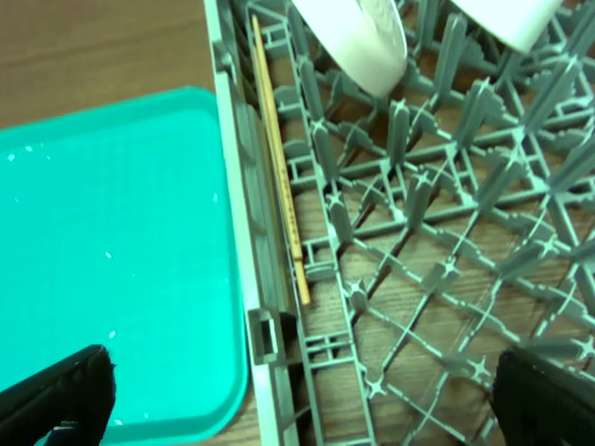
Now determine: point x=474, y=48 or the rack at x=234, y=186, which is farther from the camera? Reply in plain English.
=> Of the two, point x=474, y=48 and the rack at x=234, y=186, the farther is point x=474, y=48.
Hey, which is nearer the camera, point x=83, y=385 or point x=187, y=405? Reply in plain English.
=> Looking at point x=83, y=385 and point x=187, y=405, the camera sits closer to point x=83, y=385.
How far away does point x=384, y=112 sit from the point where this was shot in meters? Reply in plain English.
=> Point x=384, y=112 lies at roughly 0.342 m from the camera.
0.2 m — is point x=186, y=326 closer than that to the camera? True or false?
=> false
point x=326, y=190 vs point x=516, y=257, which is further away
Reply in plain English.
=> In this photo, of point x=326, y=190 and point x=516, y=257, the more distant one is point x=326, y=190.
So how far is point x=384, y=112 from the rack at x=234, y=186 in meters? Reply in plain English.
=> Point x=384, y=112 and the rack at x=234, y=186 sit about 0.167 m from each other.
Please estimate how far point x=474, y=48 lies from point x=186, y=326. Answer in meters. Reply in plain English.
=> In the real scene, point x=474, y=48 and point x=186, y=326 are separated by 0.329 m, point to point.
